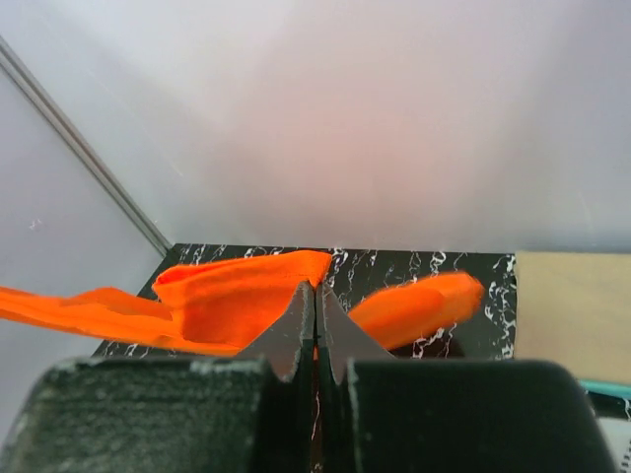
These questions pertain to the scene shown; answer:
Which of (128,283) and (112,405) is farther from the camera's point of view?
(128,283)

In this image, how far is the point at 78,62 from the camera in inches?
27.63

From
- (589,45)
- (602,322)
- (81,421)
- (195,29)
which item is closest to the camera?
(81,421)

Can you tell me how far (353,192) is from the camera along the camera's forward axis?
0.73 meters

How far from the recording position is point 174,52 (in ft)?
2.04

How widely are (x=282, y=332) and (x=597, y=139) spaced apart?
0.59 m

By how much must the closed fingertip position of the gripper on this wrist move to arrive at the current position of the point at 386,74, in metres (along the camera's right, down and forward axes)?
(0.097, -0.253, 0.391)

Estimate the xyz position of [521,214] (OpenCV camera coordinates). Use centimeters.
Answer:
(33.9, -4.4, 64.5)

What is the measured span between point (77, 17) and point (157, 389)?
80.6cm

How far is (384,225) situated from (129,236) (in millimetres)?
670

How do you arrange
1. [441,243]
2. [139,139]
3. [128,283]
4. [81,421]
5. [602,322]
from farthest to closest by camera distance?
[128,283] > [139,139] > [441,243] > [602,322] > [81,421]

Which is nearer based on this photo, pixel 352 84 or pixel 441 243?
pixel 352 84

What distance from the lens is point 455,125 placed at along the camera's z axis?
56.5 centimetres

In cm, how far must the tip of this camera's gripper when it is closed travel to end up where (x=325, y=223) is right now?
67.4

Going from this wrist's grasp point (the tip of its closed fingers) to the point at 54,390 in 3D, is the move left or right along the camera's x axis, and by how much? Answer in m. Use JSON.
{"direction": "left", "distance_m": 0.021}

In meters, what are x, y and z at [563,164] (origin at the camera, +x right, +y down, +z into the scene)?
(0.354, -0.112, 0.555)

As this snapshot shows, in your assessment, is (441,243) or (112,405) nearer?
(112,405)

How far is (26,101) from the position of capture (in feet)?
2.58

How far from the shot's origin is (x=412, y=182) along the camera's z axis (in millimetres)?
669

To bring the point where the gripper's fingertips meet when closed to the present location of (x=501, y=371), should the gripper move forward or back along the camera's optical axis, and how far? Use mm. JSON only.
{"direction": "back", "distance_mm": 116}

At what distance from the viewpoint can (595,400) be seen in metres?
0.51

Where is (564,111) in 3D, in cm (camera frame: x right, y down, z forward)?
(32.2, -17.0, 50.2)

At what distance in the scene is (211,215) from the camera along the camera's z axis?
0.93 m

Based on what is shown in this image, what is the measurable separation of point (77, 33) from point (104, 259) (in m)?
0.51

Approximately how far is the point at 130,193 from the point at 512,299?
2.933ft

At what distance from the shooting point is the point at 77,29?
64.8 centimetres

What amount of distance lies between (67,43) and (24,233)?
1.273 ft
